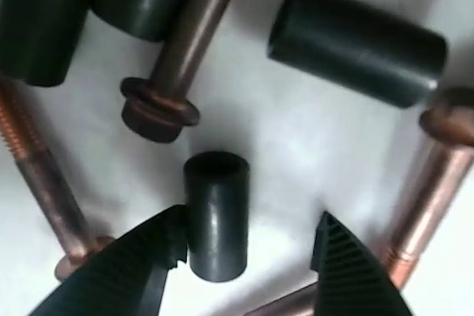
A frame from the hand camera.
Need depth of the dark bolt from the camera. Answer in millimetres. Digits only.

98

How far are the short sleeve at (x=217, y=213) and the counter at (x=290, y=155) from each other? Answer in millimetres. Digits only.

30

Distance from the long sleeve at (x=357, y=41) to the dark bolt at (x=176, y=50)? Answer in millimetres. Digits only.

43

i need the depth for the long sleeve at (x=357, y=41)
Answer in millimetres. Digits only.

92

